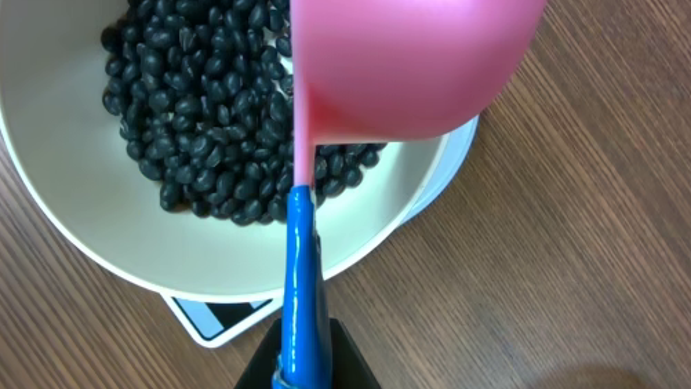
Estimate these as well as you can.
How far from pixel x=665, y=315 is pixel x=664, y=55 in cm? 13.3
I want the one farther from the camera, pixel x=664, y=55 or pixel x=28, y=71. pixel x=664, y=55
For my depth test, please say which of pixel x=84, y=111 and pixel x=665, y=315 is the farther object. pixel x=665, y=315
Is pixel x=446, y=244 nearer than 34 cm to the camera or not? yes
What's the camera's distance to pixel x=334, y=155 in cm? 19.7
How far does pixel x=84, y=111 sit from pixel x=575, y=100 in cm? 23.9
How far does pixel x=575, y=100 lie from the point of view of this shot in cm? 23.5
